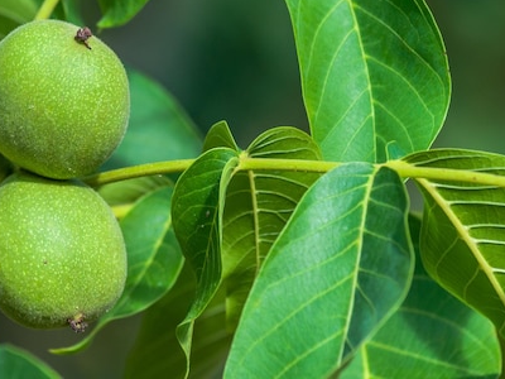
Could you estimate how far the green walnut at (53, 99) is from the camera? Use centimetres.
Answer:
around 43.6 centimetres
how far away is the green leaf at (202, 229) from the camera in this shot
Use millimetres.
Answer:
around 430 millimetres
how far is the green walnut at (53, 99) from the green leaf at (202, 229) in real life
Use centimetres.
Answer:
around 5.5 centimetres
